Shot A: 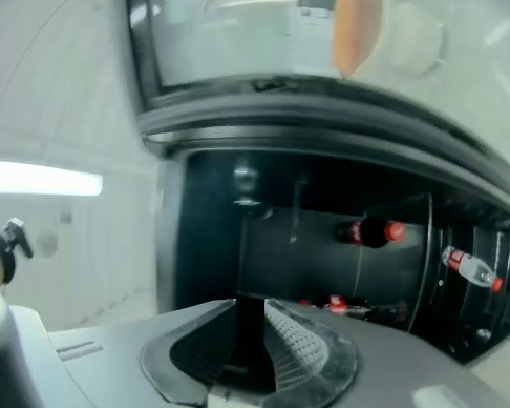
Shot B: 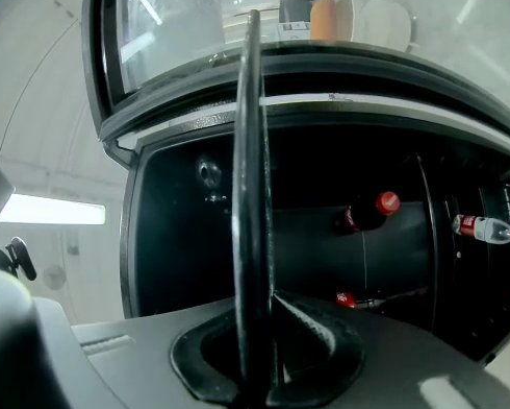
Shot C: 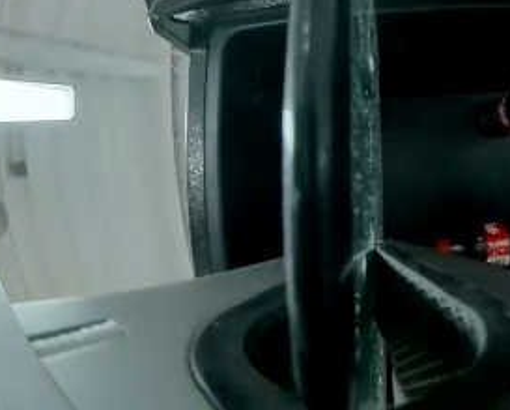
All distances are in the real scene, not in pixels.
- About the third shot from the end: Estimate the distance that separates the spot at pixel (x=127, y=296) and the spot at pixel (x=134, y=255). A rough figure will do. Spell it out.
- Sixty-four centimetres
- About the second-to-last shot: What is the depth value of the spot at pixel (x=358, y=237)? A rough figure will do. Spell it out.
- Thirty-two centimetres
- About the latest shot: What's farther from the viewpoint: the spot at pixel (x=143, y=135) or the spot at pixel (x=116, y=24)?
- The spot at pixel (x=143, y=135)
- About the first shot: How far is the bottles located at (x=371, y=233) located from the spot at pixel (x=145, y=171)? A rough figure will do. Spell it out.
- Two hundred forty centimetres
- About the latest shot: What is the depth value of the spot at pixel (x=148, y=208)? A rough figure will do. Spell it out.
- Two hundred sixty-one centimetres
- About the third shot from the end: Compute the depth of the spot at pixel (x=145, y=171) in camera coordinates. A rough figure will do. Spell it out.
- One hundred eighty-eight centimetres
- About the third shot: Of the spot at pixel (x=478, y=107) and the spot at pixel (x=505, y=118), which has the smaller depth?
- The spot at pixel (x=505, y=118)
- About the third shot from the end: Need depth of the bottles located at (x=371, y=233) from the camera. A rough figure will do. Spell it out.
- Twenty-six centimetres
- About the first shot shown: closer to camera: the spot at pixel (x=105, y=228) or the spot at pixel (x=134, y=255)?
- The spot at pixel (x=105, y=228)
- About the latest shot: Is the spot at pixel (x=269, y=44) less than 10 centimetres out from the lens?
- No
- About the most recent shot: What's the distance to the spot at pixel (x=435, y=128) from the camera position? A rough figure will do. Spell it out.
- Thirty-six centimetres
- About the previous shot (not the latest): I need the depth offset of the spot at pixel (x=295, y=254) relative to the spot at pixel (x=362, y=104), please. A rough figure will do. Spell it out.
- Twenty-two centimetres
